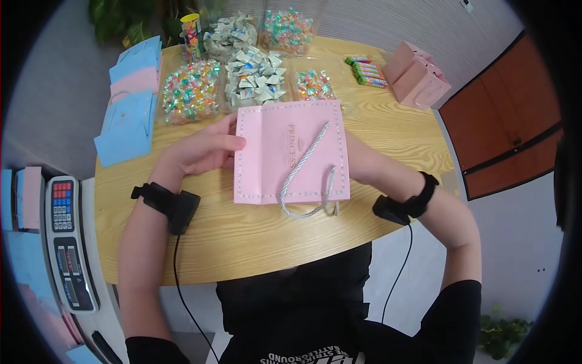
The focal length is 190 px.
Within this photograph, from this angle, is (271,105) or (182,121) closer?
(271,105)

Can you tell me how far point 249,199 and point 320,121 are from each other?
0.439 ft

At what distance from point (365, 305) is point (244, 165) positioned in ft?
1.634

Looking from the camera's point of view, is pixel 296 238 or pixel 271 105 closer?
pixel 271 105

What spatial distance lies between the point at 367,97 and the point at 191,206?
471 millimetres

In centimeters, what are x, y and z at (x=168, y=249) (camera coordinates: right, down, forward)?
(-18.2, 10.5, 24.1)

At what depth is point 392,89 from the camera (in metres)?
0.442

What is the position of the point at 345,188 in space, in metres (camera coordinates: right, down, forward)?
(0.072, 0.005, 0.210)

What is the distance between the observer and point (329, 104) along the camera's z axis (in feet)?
0.755

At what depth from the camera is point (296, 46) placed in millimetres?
371

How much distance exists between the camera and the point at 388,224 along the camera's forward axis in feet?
1.113

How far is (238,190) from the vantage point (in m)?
0.233

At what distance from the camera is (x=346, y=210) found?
1.086ft

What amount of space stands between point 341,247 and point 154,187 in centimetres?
32.4

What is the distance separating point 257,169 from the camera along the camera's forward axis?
0.786 feet

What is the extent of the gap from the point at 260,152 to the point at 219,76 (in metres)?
0.192

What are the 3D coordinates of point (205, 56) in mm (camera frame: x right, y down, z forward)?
(-187, -302, 339)

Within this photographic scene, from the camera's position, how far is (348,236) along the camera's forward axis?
32.1 centimetres

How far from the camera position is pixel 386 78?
0.447 metres

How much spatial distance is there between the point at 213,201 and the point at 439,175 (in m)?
0.569
